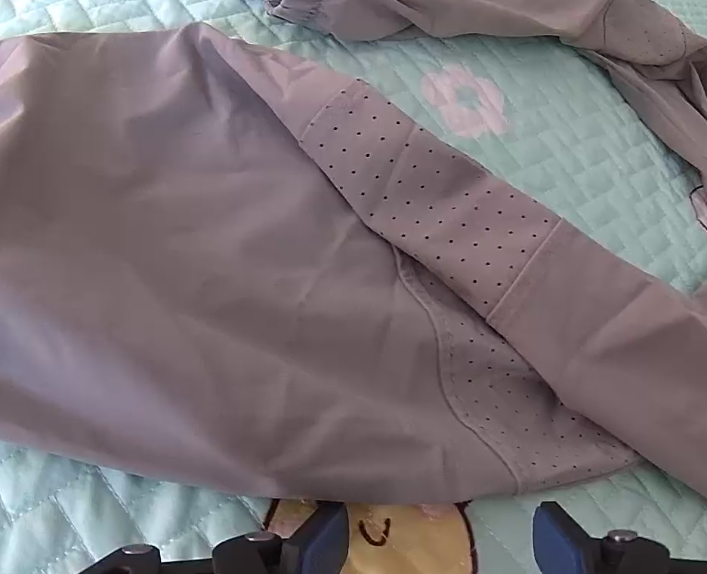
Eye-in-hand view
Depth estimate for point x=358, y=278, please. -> around 0.183 m
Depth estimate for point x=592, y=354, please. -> around 0.184 m
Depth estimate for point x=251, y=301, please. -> around 0.165 m
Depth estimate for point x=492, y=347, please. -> around 0.184 m
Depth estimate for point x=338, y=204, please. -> around 0.194 m
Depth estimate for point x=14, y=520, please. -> around 0.122 m
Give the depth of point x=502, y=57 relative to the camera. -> around 0.295 m
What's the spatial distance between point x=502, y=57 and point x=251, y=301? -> around 0.218 m
